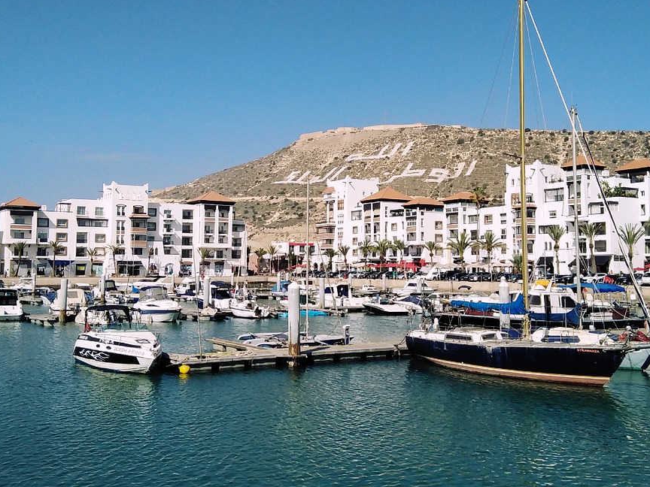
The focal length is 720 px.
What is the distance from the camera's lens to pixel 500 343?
4136cm

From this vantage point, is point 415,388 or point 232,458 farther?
point 415,388

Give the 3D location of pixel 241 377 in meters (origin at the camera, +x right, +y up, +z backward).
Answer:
(-4.80, -7.70, -41.74)

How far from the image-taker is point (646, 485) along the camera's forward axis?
79.4 feet

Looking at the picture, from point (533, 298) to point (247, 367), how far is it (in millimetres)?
22011

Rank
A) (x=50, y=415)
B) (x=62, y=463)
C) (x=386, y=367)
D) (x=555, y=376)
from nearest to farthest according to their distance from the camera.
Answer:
(x=62, y=463) → (x=50, y=415) → (x=555, y=376) → (x=386, y=367)

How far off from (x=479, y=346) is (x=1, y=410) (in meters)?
25.3

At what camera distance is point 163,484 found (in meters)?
24.2

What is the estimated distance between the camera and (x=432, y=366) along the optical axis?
45.7m

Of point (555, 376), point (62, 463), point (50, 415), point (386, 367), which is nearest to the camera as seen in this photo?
point (62, 463)

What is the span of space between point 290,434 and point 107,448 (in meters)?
7.25

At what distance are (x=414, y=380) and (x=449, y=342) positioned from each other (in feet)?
12.1

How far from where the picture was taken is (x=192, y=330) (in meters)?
67.8

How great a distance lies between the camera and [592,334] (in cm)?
3925

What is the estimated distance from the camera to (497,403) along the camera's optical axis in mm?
35463

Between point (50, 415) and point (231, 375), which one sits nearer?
point (50, 415)

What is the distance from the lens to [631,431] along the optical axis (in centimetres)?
3084

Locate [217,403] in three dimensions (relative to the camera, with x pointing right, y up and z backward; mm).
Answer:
(-5224, -7777, -35339)

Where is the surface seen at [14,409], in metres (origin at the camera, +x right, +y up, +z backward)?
(-14.58, -7.79, -34.40)

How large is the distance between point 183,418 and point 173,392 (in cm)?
540

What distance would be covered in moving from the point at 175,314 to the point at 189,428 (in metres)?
43.3

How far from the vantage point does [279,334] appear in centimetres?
5505

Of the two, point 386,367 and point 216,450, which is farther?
point 386,367
